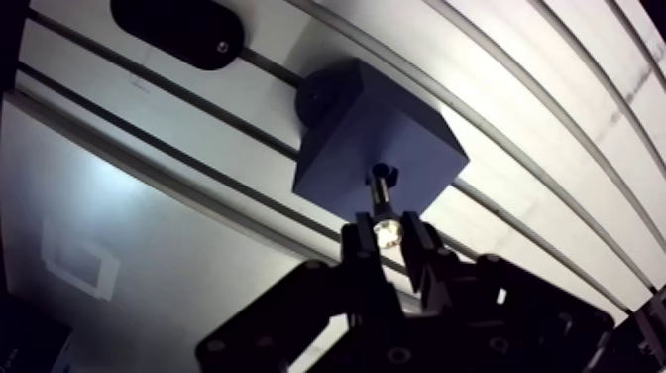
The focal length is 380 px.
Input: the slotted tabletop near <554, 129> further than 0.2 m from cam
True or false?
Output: True
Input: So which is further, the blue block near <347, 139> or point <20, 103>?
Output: Point <20, 103>
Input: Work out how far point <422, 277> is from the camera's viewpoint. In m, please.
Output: 0.138 m
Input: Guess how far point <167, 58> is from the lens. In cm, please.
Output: 24.6 cm
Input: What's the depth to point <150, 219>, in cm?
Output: 31.1 cm
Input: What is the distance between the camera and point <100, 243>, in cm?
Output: 33.1 cm
